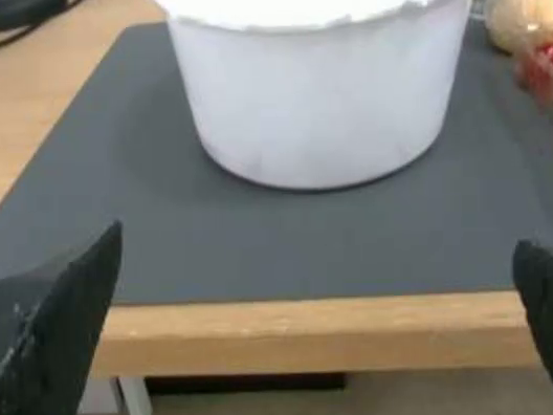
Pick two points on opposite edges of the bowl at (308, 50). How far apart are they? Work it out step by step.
True span ≈ 18.1 cm
Edge pixels: (174, 50), (460, 50)
Apparent span = 460 − 174 = 286 px
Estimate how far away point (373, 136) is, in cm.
31.1
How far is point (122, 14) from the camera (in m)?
0.65
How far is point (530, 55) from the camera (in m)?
0.37
